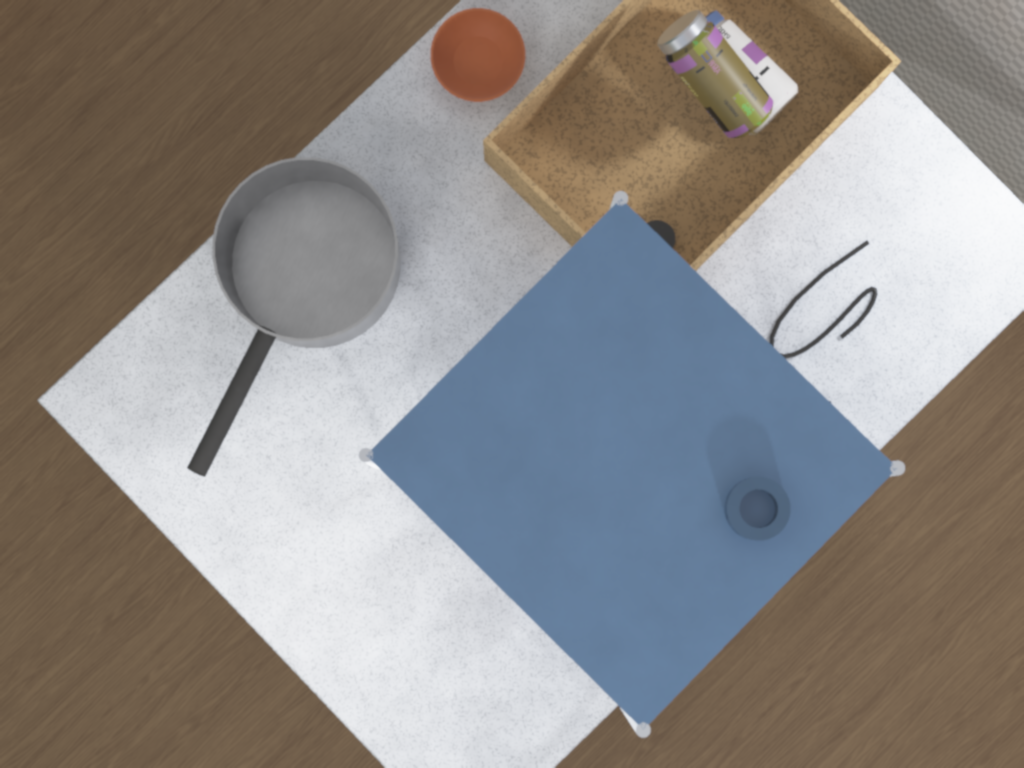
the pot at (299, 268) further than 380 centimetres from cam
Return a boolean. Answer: false
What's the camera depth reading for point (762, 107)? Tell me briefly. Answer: It's roughly 211 centimetres from the lens.
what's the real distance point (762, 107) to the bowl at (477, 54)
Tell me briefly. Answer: About 34 centimetres, straight-line.
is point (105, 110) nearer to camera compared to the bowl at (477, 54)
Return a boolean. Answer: false
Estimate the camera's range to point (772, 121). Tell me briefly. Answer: The depth is 223 centimetres.
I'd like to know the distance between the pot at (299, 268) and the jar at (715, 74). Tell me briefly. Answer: Roughly 52 centimetres.
